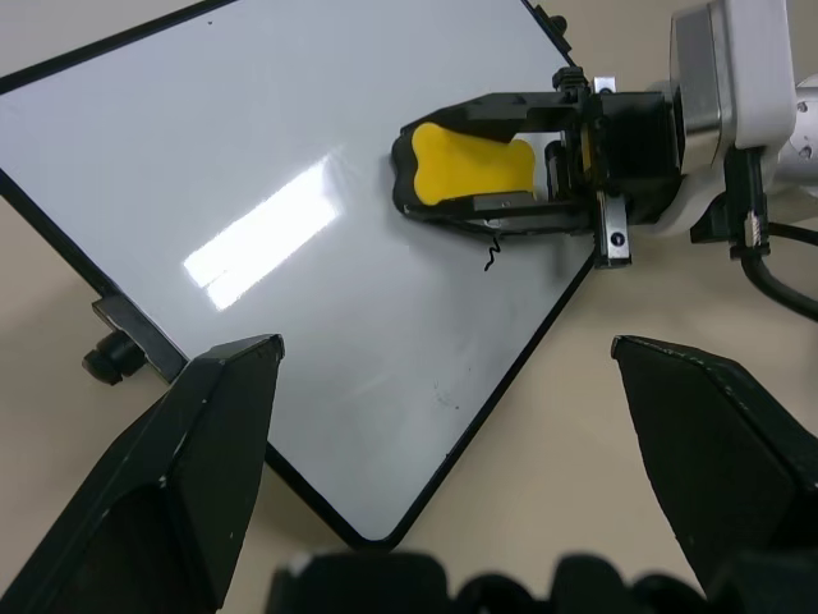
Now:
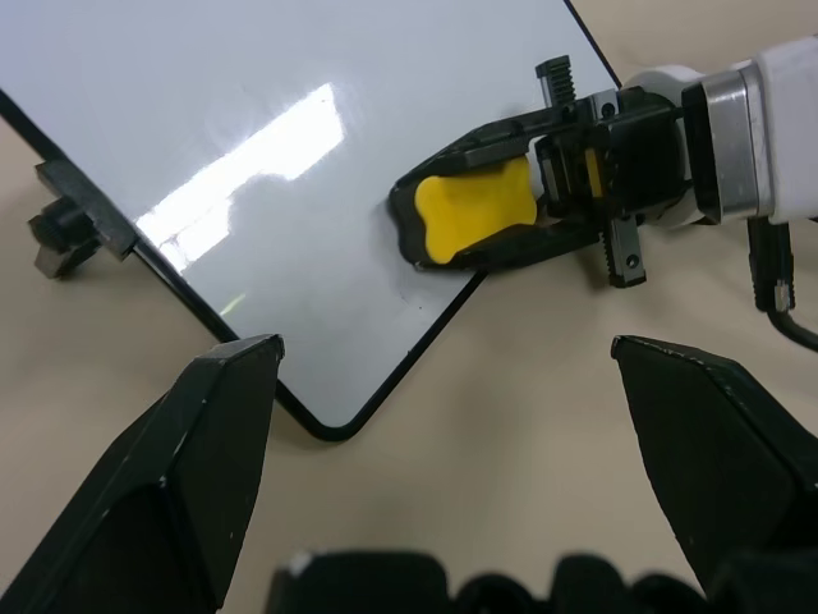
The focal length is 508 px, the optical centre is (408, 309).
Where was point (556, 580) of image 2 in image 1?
on the gripper
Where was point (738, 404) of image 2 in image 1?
on the gripper
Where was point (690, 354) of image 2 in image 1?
on the gripper
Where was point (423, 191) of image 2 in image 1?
moved
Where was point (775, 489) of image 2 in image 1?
on the gripper
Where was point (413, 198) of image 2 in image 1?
moved
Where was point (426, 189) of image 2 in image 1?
moved
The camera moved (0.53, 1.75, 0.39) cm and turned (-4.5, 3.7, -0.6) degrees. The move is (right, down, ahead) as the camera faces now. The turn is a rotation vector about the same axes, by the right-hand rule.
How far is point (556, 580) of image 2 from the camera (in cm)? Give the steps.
In image 1: it moves with the camera, so can't triangulate
Estimated depth ≈ 5.9 cm
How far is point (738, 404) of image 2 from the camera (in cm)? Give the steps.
In image 1: it moves with the camera, so can't triangulate
Estimated depth ≈ 6.8 cm
